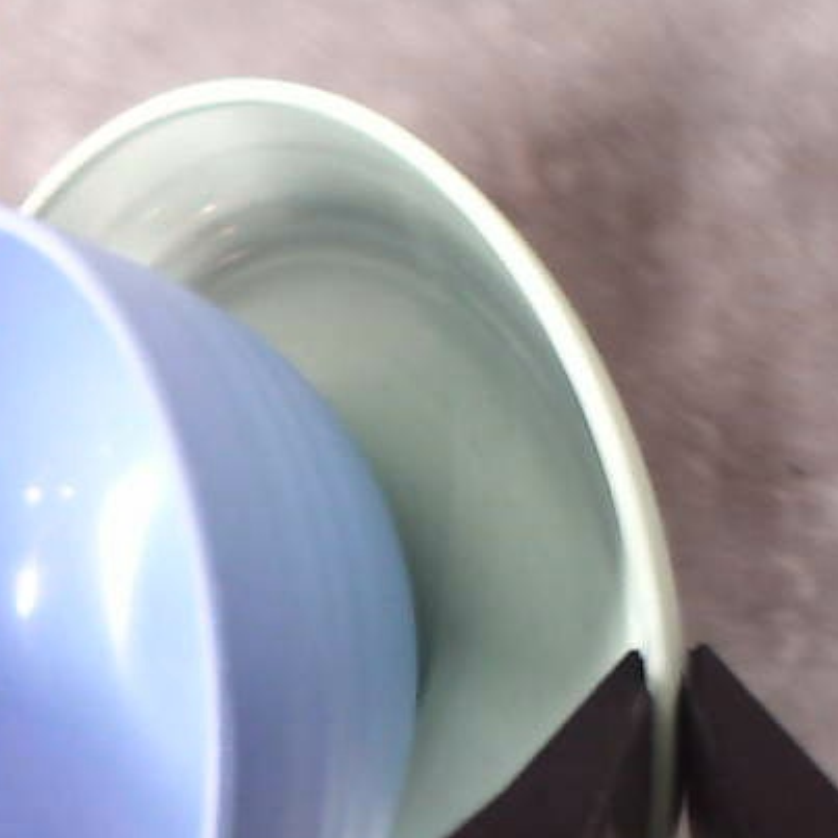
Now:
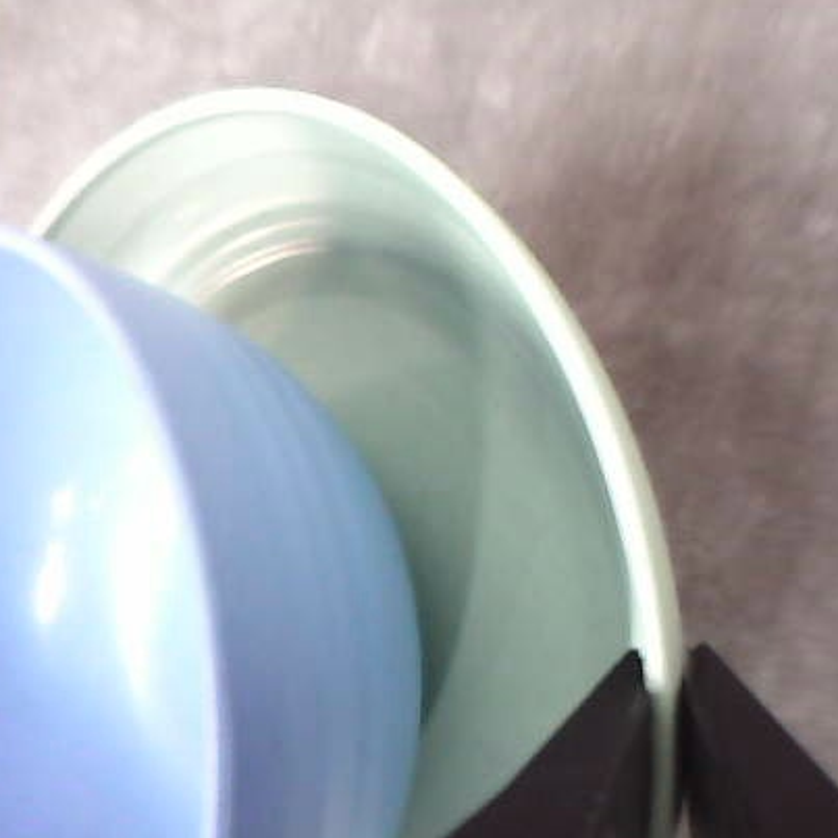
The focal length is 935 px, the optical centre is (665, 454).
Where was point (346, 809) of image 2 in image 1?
moved
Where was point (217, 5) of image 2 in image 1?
out of view
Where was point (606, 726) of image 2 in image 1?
on the gripper
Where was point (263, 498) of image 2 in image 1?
moved
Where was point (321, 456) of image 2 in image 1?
moved
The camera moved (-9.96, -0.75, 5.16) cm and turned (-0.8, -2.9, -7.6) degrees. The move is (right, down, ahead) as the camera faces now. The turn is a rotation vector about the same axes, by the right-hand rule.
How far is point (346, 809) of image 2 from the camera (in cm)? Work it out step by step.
Match in image 1: it moved, so can't triangulate
Estimated depth ≈ 13.8 cm
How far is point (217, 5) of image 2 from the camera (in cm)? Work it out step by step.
Match in image 1: out of view, so can't triangulate
Estimated depth ≈ 38.1 cm
